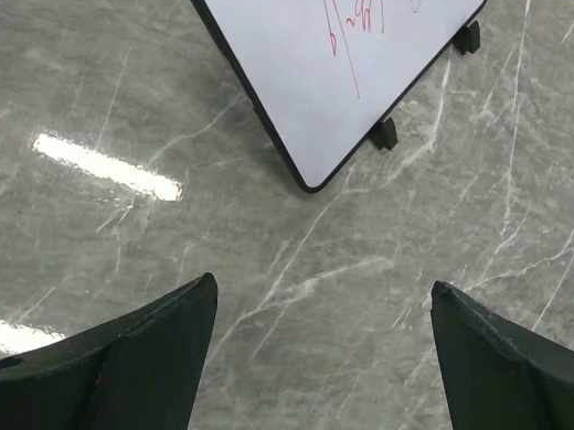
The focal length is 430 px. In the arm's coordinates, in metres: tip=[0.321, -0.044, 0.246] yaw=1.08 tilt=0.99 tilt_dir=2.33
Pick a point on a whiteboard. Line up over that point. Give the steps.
Whiteboard: at (325, 47)
Where the gripper would land: (212, 267)
Error right in the picture ~ 0.059 m
Error up in the picture ~ 0.159 m
Picture right, in the arm's axes = (cos(yaw), sin(yaw)) = (cos(1.08), sin(1.08)) = (0.471, 0.882)
Picture up, in the arm's axes = (-sin(yaw), cos(yaw)) = (-0.882, 0.471)
Move = error right * picture right + error up * picture up = 0.059 * (0.471, 0.882) + 0.159 * (-0.882, 0.471) = (-0.112, 0.127) m
New position = tip + move = (0.321, -0.044) + (-0.112, 0.127) = (0.209, 0.083) m
Length of the move = sqrt((-0.112)**2 + 0.127**2) = 0.169 m
Lined up to begin with (within 0.02 m)? 0.169 >= 0.02, so no
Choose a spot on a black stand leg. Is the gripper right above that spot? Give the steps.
Black stand leg: at (467, 40)
Where the gripper would land: (212, 267)
Error right in the picture ~ 0.243 m
Error up in the picture ~ 0.233 m
Picture right, in the arm's axes = (cos(yaw), sin(yaw)) = (cos(1.08), sin(1.08)) = (0.471, 0.882)
Picture up, in the arm's axes = (-sin(yaw), cos(yaw)) = (-0.882, 0.471)
Move = error right * picture right + error up * picture up = 0.243 * (0.471, 0.882) + 0.233 * (-0.882, 0.471) = (-0.091, 0.324) m
New position = tip + move = (0.321, -0.044) + (-0.091, 0.324) = (0.230, 0.280) m
Length of the move = sqrt((-0.091)**2 + 0.324**2) = 0.337 m
Lined up (within 0.02 m)? 0.337 >= 0.02, so no
